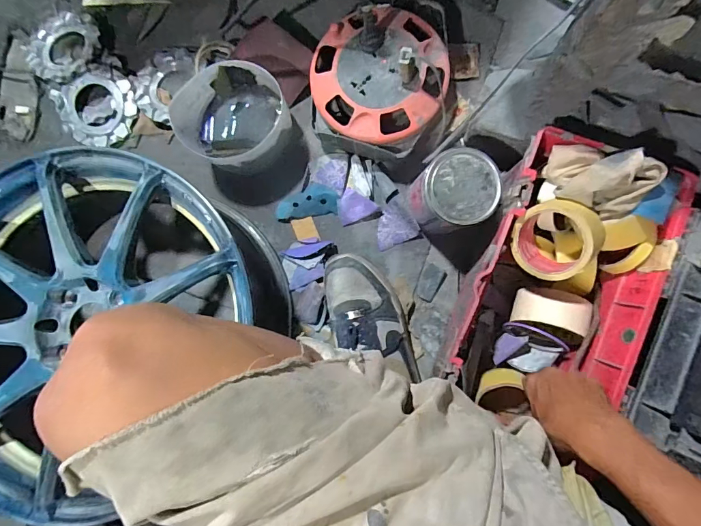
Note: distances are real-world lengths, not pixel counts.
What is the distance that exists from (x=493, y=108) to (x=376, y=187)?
20.5cm

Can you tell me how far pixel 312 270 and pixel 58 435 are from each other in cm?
44.4

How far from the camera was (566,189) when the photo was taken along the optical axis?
488mm

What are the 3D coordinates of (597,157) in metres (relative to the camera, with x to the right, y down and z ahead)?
(0.289, -0.123, 0.471)

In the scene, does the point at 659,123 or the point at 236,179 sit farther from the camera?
the point at 236,179

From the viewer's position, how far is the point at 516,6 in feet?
2.175

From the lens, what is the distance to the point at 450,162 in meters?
0.532

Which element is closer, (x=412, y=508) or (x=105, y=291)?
(x=412, y=508)

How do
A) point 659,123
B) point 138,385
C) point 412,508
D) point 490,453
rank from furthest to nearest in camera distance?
point 659,123 → point 490,453 → point 412,508 → point 138,385

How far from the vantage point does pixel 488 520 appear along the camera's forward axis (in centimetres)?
27.1

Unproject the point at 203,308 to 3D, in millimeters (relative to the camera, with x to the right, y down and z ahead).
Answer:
(-242, 76, 661)

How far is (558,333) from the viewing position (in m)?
0.590

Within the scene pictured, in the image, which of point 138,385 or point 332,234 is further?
point 332,234

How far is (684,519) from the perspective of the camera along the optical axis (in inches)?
11.54

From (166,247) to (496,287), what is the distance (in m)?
0.547

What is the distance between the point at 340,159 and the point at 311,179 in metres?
0.058

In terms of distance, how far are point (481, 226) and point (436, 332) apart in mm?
206

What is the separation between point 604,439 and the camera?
35.7cm

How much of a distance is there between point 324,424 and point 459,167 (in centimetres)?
39.2

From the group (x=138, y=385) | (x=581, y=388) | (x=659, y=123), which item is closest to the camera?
(x=138, y=385)

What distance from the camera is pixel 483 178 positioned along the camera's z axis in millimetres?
531

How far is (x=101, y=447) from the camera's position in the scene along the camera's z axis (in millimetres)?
214

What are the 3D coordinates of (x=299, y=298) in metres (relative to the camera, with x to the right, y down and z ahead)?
(-0.083, 0.059, 0.658)
